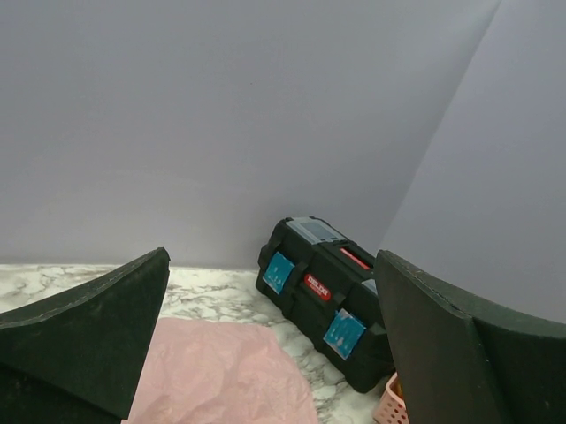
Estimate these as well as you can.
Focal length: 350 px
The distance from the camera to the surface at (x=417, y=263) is 43 inches.
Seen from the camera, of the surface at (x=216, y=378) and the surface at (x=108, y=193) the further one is the surface at (x=108, y=193).
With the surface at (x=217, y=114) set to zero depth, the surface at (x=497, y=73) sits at 7 inches.
